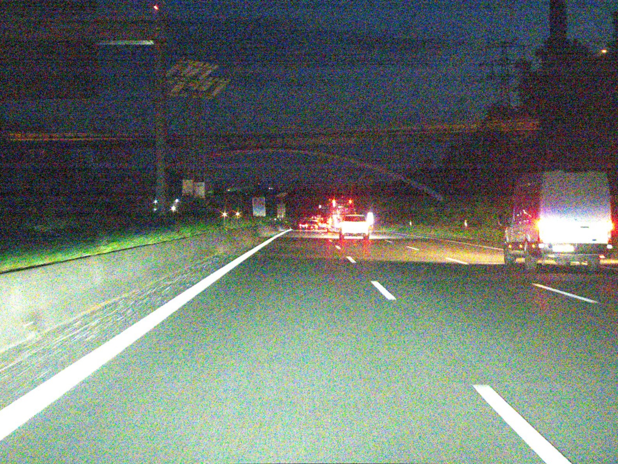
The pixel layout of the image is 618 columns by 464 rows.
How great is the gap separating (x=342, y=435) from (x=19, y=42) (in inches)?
1402

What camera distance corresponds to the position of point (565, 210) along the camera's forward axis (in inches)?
1318

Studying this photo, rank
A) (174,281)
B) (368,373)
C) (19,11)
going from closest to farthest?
1. (368,373)
2. (174,281)
3. (19,11)

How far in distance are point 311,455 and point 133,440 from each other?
1251mm

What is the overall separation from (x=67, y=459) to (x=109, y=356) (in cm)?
572

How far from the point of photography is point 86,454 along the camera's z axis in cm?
831

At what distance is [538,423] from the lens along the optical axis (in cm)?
959

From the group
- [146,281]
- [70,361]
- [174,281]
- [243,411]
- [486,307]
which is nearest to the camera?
[243,411]

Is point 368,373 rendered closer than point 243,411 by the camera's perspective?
No

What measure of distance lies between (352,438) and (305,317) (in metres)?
9.90

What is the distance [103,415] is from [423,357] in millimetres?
5046

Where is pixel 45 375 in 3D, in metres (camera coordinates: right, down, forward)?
(-2.42, 1.31, 12.18)

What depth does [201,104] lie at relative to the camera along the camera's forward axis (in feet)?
167

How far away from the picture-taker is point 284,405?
10.4 m

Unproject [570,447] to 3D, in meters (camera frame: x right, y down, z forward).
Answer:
(1.71, 1.40, 8.67)

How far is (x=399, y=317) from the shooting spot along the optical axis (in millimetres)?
18871

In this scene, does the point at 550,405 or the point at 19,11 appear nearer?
the point at 550,405

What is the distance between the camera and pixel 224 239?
159 feet

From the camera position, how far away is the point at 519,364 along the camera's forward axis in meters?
13.3

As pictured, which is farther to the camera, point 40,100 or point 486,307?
point 40,100

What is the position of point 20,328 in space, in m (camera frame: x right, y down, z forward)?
(-3.23, 1.07, 14.85)

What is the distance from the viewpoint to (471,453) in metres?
8.33

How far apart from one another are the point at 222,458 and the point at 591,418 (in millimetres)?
3133
